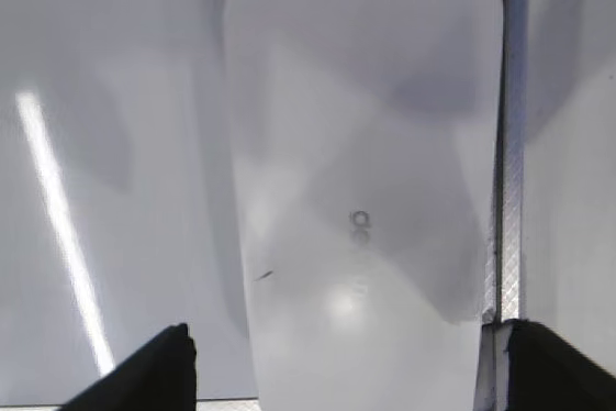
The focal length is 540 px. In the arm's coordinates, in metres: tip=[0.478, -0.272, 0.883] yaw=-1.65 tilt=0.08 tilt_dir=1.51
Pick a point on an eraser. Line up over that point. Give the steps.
Eraser: pixel (362, 220)
Where the gripper would land: (354, 296)
Error right in the picture ≈ 0.002 m
Error up in the picture ≈ 0.021 m
Picture right, in the arm's axes = (cos(yaw), sin(yaw)) = (cos(-1.65), sin(-1.65)) = (-0.079, -0.997)
Picture up, in the arm's axes = (-sin(yaw), cos(yaw)) = (0.997, -0.079)
Move = error right × picture right + error up × picture up = 0.002 × (-0.079, -0.997) + 0.021 × (0.997, -0.079) = (0.021, -0.004) m
Goal = tip + move = (0.478, -0.272) + (0.021, -0.004) = (0.499, -0.276) m
Distance to move = √(0.021² + (-0.004)²) = 0.021 m
Already lined up (within 0.02 m)? 0.021 ≥ 0.02, so no
